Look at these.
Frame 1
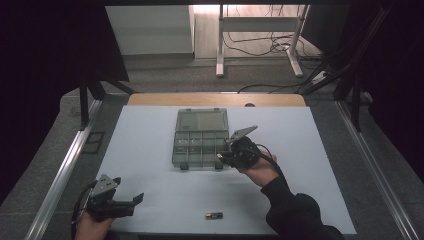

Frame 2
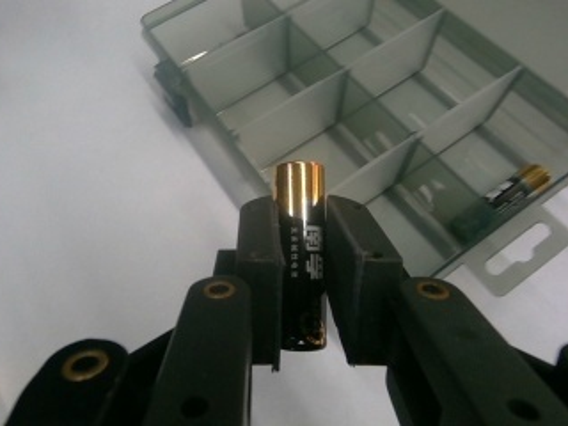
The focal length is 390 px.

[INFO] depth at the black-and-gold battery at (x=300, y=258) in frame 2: 9.8 cm.
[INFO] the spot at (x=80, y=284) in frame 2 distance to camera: 18.9 cm.
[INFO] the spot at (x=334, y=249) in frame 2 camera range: 9.2 cm.
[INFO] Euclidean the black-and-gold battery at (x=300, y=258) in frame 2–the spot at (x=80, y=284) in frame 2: 14.3 cm.
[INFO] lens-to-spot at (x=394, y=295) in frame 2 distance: 7.3 cm.
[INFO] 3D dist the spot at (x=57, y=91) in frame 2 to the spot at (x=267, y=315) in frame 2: 24.0 cm.
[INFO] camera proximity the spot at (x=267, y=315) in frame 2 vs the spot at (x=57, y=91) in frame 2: The spot at (x=267, y=315) in frame 2.
